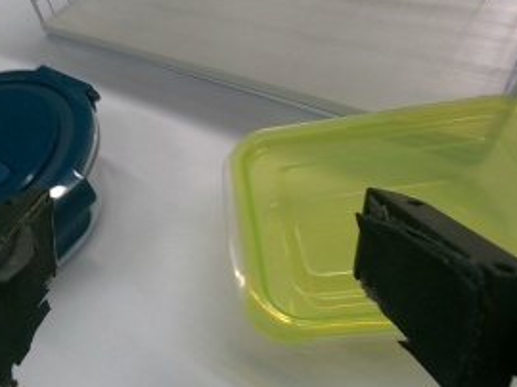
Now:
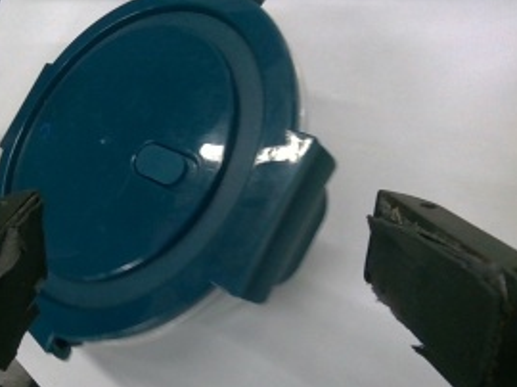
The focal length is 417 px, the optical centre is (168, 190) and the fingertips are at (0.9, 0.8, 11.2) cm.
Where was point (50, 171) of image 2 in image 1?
out of view
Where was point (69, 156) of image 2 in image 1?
out of view
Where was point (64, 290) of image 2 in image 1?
out of view
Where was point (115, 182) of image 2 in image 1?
out of view
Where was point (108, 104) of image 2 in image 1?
out of view
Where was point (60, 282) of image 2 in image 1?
out of view
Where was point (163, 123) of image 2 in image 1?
[5, 148]
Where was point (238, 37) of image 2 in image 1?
[71, 114]
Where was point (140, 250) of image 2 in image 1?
out of view
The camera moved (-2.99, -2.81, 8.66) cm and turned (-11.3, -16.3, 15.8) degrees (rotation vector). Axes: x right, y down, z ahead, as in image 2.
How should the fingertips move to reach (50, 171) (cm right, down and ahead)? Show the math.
Match in image 1: out of view, so can't triangulate
Depth: about 17.6 cm
Right of the camera = (x - centre x) * depth / focal length = (50 - 168) * 17.6 / 417 = -5.0 cm
Down from the camera = (y - centre y) * depth / focal length = (171 - 190) * 17.6 / 417 = -0.8 cm
Offset = (right, down, depth) - fingertips = (-5.0, -0.8, 17.6) - (0.9, 0.8, 11.2) = (-5.9, -1.6, 6.4) cm
Would closing now pinch that exact spot? no
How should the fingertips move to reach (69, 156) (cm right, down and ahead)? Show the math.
Match in image 1: out of view, so can't triangulate
Depth: about 17.2 cm
Right of the camera = (x - centre x) * depth / focal length = (69 - 168) * 17.2 / 417 = -4.1 cm
Down from the camera = (y - centre y) * depth / focal length = (156 - 190) * 17.2 / 417 = -1.4 cm
Offset = (right, down, depth) - fingertips = (-4.1, -1.4, 17.2) - (0.9, 0.8, 11.2) = (-5.0, -2.2, 6.0) cm
Would closing now pinch that exact spot? no
